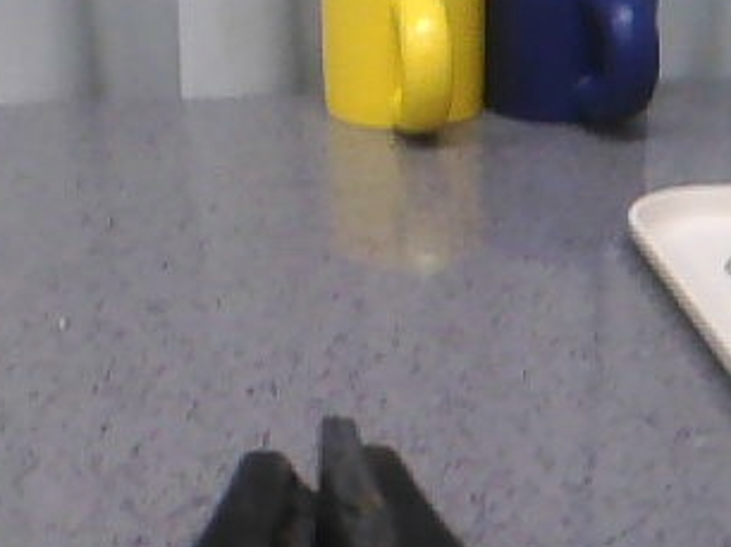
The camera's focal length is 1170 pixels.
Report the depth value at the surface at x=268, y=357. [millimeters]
370
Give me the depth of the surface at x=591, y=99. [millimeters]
588
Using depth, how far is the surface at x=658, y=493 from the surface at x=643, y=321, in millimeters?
102
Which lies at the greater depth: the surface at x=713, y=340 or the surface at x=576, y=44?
surface at x=576, y=44
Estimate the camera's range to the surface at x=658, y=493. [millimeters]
297
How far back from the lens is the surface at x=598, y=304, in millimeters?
402
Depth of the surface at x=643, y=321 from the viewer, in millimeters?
389
